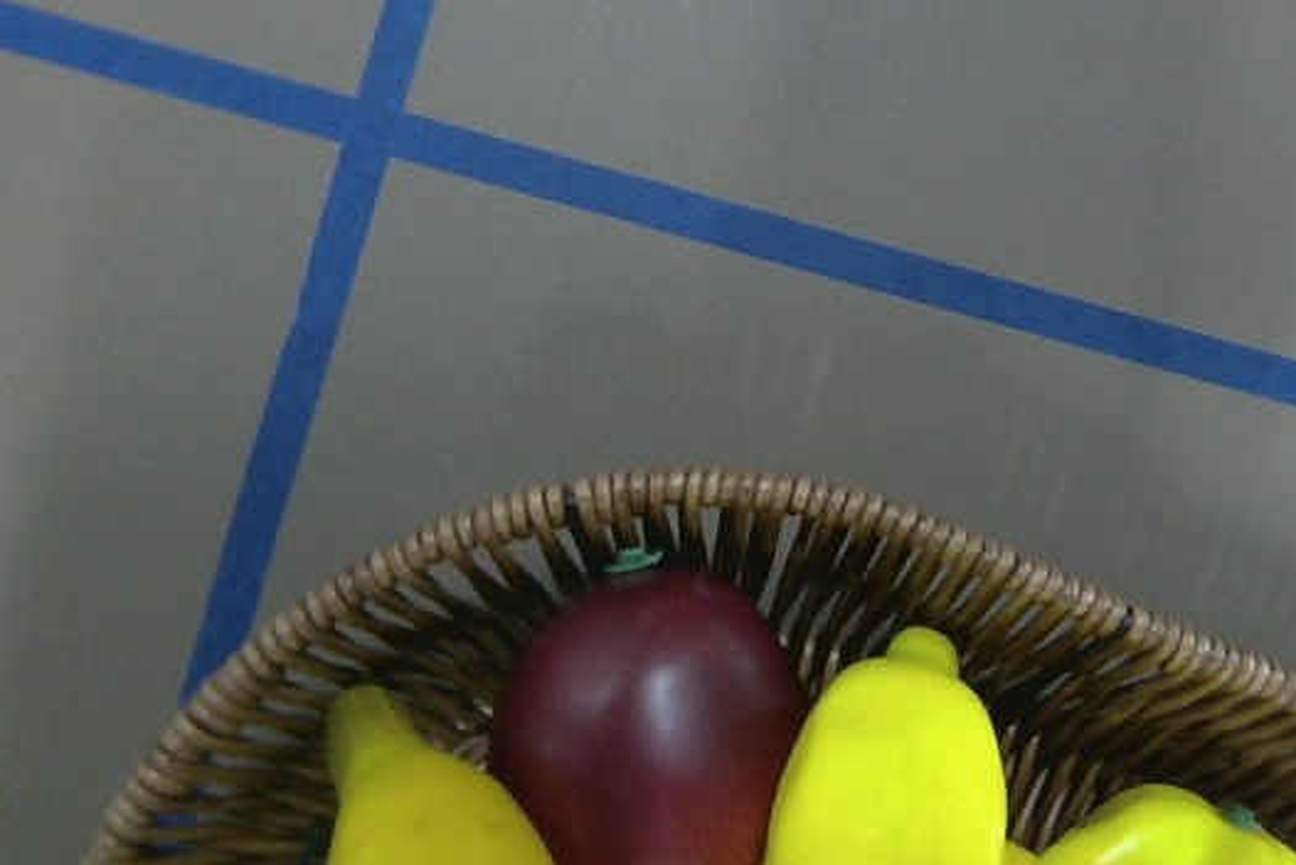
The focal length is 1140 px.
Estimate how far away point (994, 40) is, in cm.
25.2
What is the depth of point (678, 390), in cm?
24.6
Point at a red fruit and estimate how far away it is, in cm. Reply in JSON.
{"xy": [651, 715], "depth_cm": 18.8}
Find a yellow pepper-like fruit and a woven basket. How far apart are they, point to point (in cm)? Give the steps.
Yellow pepper-like fruit: pixel (885, 821), depth ≈ 15.3 cm
Woven basket: pixel (1105, 693), depth ≈ 22.2 cm
Gap across the image ≈ 5.0 cm
Depth gap = 22.2 - 15.3 = 6.9 cm
Total distance = sqrt(gap across the image^2 + depth gap^2) = sqrt(5.0^2 + 6.9^2) = 8.5 cm
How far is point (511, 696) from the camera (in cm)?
19.6
